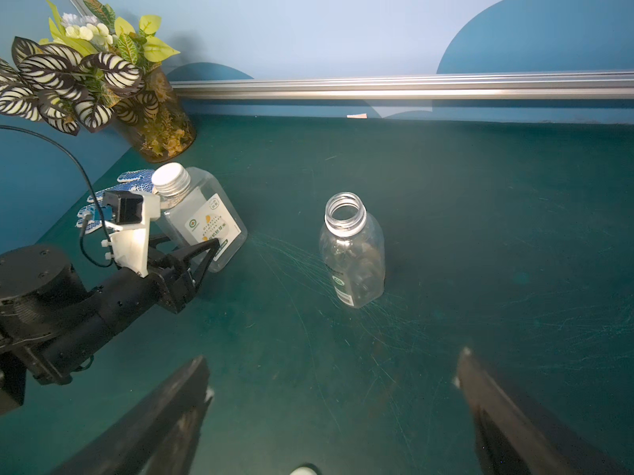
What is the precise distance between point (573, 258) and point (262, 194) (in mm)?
500

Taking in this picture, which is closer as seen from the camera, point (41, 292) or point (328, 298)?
point (41, 292)

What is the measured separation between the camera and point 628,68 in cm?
37.1

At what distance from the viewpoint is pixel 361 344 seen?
34.4 cm

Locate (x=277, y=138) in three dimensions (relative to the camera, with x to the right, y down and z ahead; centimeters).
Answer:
(-9.2, -22.0, 62.7)

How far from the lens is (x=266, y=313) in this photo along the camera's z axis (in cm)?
39.6

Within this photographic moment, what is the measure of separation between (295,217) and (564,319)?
39.5 cm

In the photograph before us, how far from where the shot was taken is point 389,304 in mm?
363

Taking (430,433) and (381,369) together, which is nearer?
(430,433)

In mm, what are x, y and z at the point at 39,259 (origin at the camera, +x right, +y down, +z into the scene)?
(-267, 19, 273)

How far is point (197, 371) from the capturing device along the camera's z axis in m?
0.09

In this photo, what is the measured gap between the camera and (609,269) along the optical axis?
0.32 meters

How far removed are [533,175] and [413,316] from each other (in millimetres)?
309

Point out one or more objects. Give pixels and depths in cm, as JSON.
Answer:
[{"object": "white cap", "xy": [170, 177], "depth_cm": 34.2}, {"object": "uncapped round bottle", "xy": [352, 254], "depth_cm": 26.9}, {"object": "rectangular bottle", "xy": [204, 221], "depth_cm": 38.5}]

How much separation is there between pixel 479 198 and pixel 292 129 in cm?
42.9

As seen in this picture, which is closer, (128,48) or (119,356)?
(119,356)

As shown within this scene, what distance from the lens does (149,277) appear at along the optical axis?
0.33 metres

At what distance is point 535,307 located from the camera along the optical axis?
32.0 cm
